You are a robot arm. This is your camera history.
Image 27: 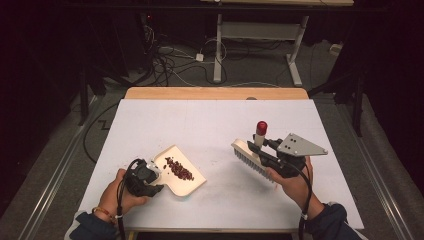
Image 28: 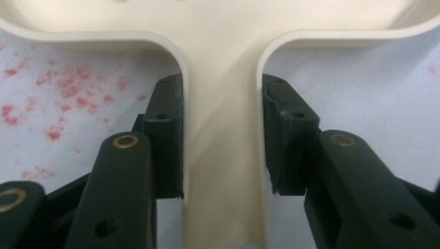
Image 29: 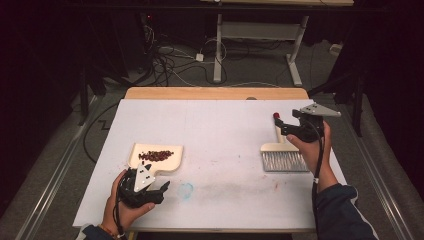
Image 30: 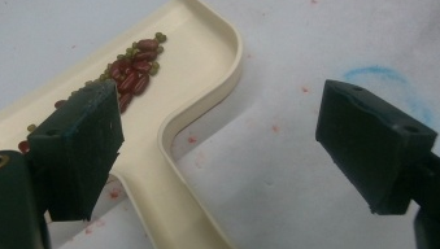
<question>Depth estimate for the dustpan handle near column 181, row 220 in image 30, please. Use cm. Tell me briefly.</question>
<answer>13.7 cm from the camera.</answer>
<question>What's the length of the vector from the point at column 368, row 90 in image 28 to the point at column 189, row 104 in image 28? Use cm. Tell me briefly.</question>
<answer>roughly 7.0 cm</answer>
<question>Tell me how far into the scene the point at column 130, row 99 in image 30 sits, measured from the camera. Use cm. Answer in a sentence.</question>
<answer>It's 17.4 cm away.</answer>
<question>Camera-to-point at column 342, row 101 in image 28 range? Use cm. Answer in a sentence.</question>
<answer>That's 11.2 cm.</answer>
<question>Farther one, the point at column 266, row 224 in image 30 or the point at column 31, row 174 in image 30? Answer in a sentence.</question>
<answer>The point at column 266, row 224 in image 30 is farther.</answer>
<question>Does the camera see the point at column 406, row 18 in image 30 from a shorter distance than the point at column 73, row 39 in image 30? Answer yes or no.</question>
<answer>yes</answer>
